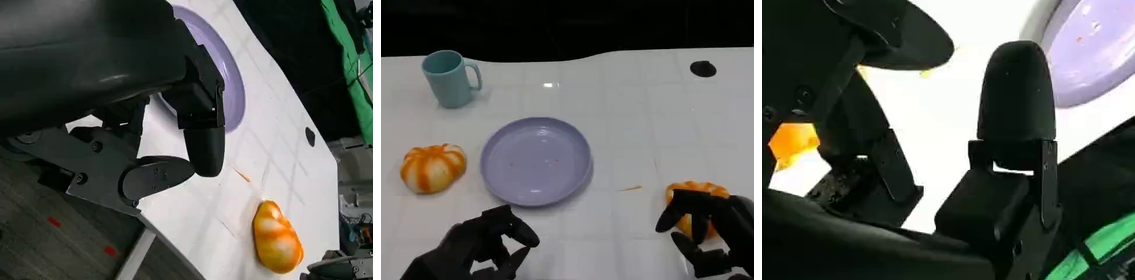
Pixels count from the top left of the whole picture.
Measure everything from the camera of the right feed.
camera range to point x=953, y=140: 39 centimetres
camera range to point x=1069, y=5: 29 centimetres
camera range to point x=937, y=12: 27 centimetres
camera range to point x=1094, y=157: 97 centimetres
